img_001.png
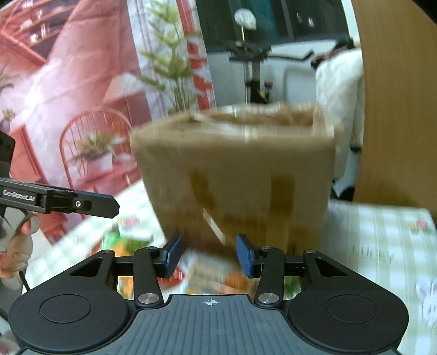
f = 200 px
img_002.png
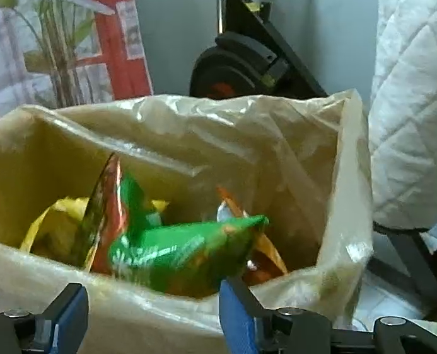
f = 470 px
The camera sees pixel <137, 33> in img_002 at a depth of 115.8cm.
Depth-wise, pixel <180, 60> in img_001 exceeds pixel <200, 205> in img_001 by 64.7cm.
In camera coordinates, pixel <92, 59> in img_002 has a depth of 110.2cm.
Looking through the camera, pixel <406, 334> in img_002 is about 8.5cm away.
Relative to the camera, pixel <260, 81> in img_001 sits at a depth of 123.6cm.
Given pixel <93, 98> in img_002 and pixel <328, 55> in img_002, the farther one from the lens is pixel <328, 55> in img_002.
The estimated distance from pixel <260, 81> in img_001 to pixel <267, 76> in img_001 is 25.1cm.
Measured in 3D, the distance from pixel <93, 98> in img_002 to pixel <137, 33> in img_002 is 20.3cm.
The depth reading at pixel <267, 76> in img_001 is 140.7cm.
